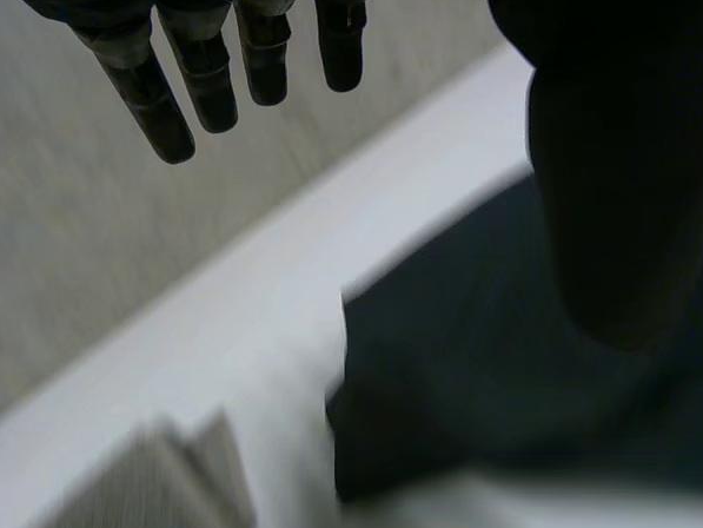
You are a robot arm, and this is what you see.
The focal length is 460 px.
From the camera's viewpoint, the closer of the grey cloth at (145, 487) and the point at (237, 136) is the grey cloth at (145, 487).
